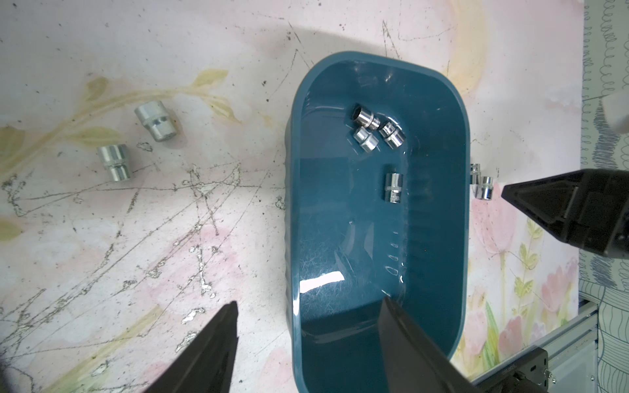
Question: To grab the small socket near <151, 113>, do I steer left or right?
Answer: From the hand's current position, the small socket near <151, 113> is to the left.

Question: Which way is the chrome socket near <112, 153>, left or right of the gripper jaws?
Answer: From the hand's current position, the chrome socket near <112, 153> is to the left.

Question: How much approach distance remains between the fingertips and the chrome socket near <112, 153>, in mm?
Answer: Looking down the gripper's axis, the fingertips are behind the chrome socket near <112, 153> by 79 millimeters.

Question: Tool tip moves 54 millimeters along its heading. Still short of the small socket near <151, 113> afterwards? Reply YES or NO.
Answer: YES

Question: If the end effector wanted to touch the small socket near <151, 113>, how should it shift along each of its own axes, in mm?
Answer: Measured from the fingertips in the gripper frame, the small socket near <151, 113> lies 108 millimeters to the left, 64 millimeters up and 95 millimeters forward.

